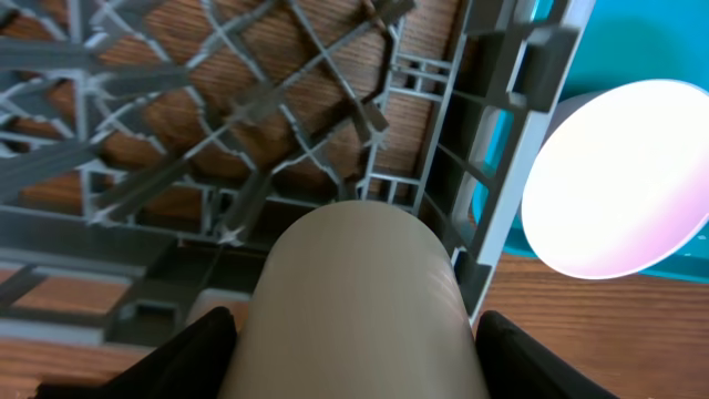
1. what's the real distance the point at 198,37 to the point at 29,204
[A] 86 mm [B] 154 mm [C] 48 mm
B
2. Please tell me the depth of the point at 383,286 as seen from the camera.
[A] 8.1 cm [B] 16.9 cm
A
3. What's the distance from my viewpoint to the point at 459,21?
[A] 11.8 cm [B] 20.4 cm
B
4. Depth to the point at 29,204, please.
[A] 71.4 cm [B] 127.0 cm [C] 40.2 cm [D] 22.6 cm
D
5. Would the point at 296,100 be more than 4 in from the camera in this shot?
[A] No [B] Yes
B
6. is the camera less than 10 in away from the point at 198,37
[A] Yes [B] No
A
